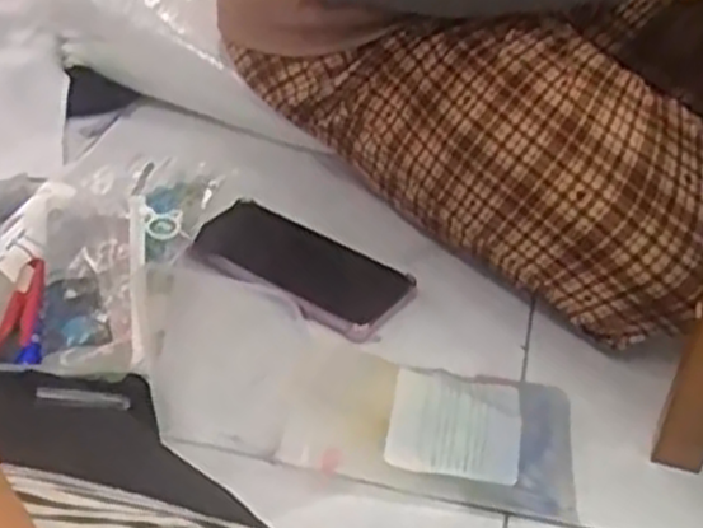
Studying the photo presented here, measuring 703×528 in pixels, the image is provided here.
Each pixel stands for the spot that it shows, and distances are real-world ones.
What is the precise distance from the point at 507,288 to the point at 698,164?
0.587ft

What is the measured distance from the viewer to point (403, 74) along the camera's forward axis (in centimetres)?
74.8

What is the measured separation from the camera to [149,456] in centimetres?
56.7

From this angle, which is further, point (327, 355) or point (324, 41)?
point (324, 41)

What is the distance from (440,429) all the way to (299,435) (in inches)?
3.42

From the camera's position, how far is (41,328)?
646 mm

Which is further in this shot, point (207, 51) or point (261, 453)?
point (207, 51)

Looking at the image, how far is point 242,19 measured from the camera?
2.667ft

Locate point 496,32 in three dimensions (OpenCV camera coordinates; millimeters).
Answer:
(104, -166, 717)

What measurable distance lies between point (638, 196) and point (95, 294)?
1.174 ft

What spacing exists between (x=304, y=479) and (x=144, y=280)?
7.07 inches

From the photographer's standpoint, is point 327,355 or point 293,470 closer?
point 293,470

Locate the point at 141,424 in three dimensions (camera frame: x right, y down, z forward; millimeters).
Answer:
(-120, 92, 585)

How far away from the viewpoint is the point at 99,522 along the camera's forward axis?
1.277 ft

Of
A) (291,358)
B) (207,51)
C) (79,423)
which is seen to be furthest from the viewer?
(207,51)

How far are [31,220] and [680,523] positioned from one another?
1.563 ft

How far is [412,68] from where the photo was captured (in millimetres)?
744

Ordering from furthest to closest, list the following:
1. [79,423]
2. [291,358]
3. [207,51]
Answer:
[207,51]
[291,358]
[79,423]

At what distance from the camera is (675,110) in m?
0.696

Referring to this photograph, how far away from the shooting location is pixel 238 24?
2.690 ft

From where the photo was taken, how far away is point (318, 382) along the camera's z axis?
0.645 m

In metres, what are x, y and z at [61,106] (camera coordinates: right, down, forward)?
(-0.253, -0.138, 0.898)

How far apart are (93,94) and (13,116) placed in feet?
0.293
